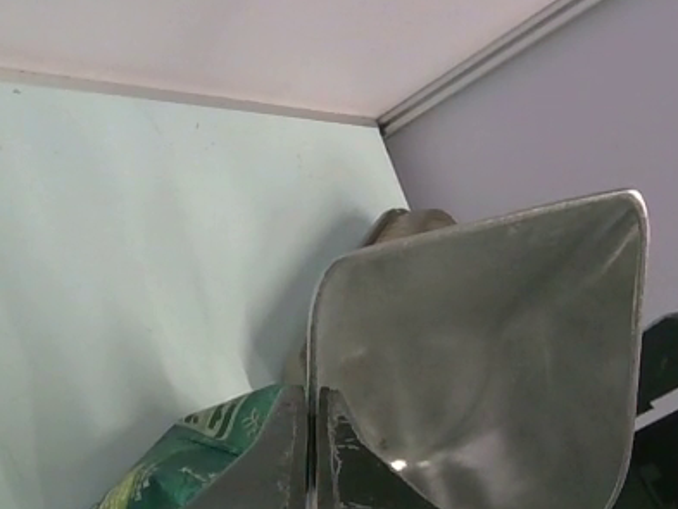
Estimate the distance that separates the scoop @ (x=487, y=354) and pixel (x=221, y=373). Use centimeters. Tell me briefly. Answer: Measured point to point, the scoop @ (x=487, y=354) and pixel (x=221, y=373) are 48 centimetres apart.
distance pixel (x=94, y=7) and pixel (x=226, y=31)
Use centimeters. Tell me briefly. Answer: A straight line from pixel (x=94, y=7) to pixel (x=226, y=31) would be 14 centimetres long.
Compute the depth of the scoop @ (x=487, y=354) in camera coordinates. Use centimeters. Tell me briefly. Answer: The scoop @ (x=487, y=354) lies at roughly 18 centimetres from the camera.
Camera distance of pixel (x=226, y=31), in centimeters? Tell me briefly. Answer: The z-distance from the camera to pixel (x=226, y=31) is 66 centimetres.
